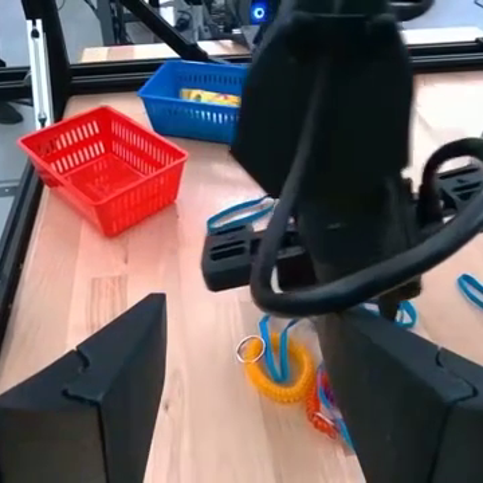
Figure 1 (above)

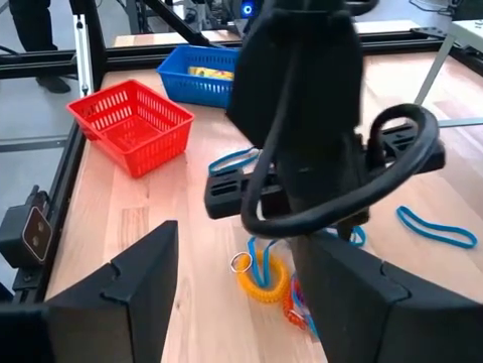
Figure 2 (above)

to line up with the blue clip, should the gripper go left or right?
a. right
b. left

a

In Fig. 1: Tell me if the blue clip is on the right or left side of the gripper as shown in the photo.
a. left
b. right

b

